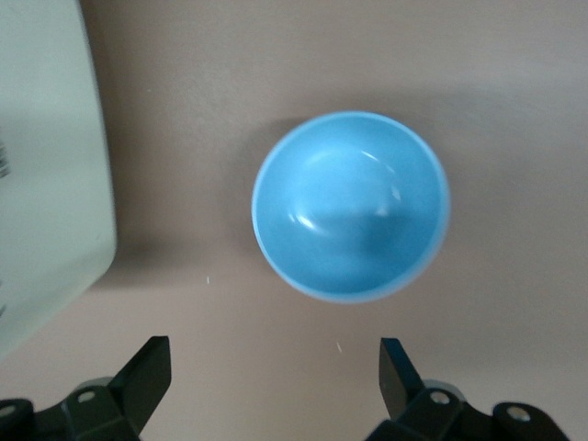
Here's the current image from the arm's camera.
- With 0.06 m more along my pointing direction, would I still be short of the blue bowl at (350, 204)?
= yes
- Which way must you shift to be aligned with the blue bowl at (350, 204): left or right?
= right
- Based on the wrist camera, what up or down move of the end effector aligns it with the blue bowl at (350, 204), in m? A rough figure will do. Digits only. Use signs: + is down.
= -0.07
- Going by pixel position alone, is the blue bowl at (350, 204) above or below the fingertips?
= above
